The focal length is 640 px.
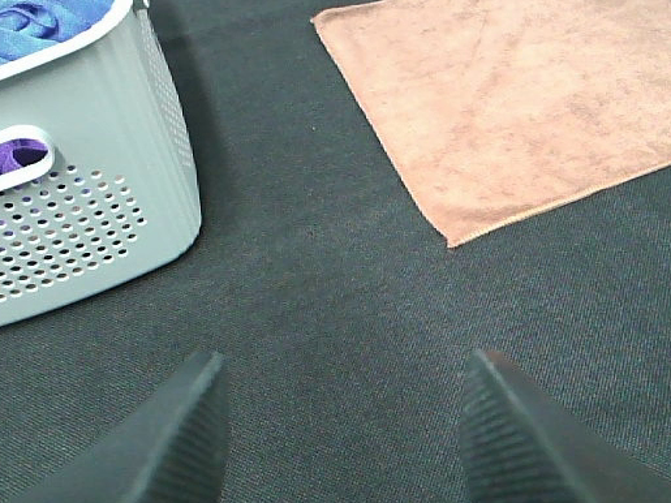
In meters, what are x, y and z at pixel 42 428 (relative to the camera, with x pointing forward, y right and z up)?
(0.397, -0.176, -0.106)

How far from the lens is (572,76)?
541mm

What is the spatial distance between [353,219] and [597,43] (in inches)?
11.28

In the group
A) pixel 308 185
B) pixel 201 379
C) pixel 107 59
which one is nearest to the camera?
pixel 201 379

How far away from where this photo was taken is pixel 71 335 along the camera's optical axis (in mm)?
435

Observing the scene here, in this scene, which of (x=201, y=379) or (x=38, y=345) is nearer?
(x=201, y=379)

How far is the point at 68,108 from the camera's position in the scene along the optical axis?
1.102 feet

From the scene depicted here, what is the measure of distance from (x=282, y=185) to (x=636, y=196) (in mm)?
259

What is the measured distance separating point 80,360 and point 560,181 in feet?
1.168

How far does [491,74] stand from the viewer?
1.819ft

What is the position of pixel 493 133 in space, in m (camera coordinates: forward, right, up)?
(0.510, 0.126, 0.094)

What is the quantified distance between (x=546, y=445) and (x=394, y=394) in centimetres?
30.5

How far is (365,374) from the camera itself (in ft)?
1.294

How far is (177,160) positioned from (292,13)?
0.302 metres

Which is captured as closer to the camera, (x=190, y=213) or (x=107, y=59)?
(x=107, y=59)

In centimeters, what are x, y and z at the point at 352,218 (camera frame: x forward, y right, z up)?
(47.2, 1.2, 2.5)

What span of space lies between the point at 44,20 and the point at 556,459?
545 mm

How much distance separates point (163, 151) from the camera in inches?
15.62

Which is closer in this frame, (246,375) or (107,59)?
(107,59)

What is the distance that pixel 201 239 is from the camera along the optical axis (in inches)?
18.69

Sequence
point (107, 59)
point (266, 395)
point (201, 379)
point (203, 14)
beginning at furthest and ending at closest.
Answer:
1. point (203, 14)
2. point (266, 395)
3. point (107, 59)
4. point (201, 379)

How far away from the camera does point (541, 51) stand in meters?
0.566

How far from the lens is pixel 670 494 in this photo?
74mm
